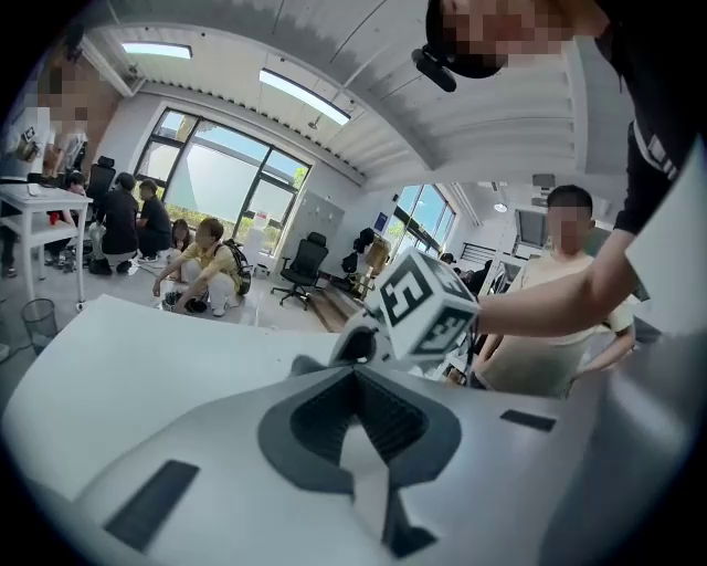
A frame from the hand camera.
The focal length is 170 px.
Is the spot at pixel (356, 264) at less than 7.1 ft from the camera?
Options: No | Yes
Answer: No
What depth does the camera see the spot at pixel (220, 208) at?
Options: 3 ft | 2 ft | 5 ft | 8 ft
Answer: 8 ft
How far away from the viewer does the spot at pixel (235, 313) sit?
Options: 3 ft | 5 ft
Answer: 5 ft
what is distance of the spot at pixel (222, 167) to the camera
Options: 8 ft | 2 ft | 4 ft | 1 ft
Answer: 8 ft
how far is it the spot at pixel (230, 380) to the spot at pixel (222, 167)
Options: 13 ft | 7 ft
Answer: 13 ft
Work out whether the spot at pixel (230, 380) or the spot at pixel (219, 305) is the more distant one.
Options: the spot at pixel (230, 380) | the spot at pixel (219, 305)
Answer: the spot at pixel (219, 305)
